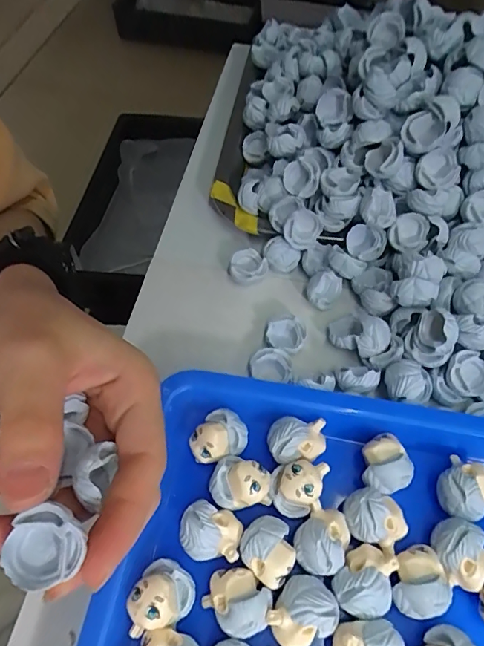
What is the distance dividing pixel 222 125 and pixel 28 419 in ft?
0.953

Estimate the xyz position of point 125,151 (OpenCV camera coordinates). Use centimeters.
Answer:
(-23.7, -34.9, 90.6)

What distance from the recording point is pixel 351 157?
0.274m

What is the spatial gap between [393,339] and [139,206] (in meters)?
0.715

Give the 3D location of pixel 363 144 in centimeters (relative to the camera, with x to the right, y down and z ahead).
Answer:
(7.4, -10.8, 27.1)

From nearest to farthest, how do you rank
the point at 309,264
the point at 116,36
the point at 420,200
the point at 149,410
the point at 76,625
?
the point at 149,410 < the point at 76,625 < the point at 420,200 < the point at 309,264 < the point at 116,36

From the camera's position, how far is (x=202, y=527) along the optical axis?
0.193 meters

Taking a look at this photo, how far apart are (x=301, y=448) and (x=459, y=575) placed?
0.275 ft

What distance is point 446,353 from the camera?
0.233 meters

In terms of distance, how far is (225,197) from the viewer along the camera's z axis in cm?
30.3

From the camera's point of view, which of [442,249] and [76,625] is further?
[442,249]

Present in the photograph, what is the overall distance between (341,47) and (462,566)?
12.72 inches

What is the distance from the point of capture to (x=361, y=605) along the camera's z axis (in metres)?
0.182

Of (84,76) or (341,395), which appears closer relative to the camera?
(341,395)

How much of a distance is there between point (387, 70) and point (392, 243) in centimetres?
10.3

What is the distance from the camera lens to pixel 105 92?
1.640m

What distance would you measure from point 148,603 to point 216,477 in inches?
2.21

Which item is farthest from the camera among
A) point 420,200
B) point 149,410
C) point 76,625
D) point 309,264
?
point 309,264

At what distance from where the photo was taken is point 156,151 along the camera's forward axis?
892mm

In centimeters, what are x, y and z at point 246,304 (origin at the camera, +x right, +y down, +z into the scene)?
(0.3, -1.2, 28.5)

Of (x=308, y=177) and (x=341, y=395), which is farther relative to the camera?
(x=308, y=177)

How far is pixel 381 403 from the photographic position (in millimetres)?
222

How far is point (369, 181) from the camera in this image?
0.283m
